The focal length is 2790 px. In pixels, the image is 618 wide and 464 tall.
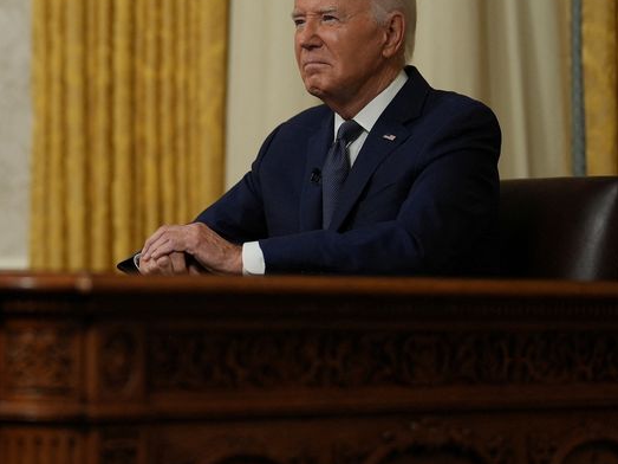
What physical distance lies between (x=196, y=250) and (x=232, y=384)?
6.16 ft

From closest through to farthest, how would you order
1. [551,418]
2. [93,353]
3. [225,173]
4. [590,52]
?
[93,353] < [551,418] < [590,52] < [225,173]

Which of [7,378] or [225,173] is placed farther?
[225,173]

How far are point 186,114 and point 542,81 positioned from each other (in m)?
2.06

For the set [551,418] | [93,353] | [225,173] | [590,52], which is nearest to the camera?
[93,353]

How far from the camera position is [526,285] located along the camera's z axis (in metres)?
4.50

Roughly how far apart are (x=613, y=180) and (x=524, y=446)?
198 cm

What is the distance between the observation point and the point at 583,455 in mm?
4770

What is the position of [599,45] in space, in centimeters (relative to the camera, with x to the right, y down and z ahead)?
(94, -60, 899)

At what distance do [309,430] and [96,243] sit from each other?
23.2ft

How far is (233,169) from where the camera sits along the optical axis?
35.4ft

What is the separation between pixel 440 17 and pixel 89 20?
2.20m

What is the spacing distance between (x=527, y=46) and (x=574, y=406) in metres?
5.12

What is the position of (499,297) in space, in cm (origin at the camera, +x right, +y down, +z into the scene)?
(30, 10, 447)

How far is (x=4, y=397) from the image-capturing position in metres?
3.85

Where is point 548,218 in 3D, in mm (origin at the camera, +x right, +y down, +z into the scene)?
(569, -32, 6623)

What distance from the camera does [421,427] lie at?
4439mm

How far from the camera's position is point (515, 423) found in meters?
4.64

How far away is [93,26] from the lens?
11.4 m

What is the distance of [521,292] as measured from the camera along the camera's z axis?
449 cm

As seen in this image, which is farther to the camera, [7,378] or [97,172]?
[97,172]

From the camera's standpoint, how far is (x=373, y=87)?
7.07m

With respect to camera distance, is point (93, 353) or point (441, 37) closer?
point (93, 353)
